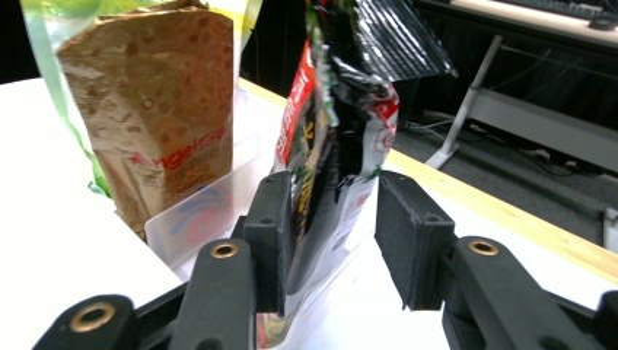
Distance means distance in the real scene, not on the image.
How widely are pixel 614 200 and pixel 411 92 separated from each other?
1109 millimetres

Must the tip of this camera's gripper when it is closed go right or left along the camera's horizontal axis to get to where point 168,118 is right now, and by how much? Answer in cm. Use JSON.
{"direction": "left", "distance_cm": 8.5}

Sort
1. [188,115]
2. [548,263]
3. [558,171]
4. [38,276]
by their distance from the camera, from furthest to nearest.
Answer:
[558,171], [548,263], [38,276], [188,115]

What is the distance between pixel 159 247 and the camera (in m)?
0.212

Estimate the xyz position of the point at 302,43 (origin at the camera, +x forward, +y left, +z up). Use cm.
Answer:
(154.0, 2.8, 64.2)

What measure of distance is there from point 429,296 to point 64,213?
30.4 cm

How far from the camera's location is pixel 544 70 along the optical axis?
144.9cm

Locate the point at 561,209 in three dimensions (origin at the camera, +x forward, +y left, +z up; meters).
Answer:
(1.432, -1.156, -0.157)

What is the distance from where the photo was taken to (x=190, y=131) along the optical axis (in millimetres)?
188

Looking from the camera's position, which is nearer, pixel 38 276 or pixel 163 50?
pixel 163 50

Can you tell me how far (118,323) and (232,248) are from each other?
0.024 meters

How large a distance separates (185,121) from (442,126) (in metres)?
1.897

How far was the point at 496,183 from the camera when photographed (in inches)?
60.37

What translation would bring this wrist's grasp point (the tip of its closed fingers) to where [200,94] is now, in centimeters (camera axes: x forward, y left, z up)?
(7.0, 7.1, 5.3)

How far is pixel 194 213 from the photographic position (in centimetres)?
22.4

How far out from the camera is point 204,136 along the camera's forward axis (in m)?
0.200

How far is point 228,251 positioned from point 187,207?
16.0 cm

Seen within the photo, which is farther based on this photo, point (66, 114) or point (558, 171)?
point (558, 171)

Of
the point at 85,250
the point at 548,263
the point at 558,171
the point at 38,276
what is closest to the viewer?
the point at 38,276

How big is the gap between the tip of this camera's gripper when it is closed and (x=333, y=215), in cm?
1.9

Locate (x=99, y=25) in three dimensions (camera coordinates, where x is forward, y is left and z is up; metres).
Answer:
(0.132, 0.088, 0.063)

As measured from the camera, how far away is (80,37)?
13.4 centimetres

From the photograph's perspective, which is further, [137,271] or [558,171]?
[558,171]

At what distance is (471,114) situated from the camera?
1.531 m

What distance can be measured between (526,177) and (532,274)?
1.613 metres

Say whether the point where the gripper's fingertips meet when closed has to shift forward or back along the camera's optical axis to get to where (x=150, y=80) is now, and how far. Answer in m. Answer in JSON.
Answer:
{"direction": "forward", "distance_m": 0.043}

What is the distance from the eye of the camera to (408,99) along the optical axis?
1674 mm
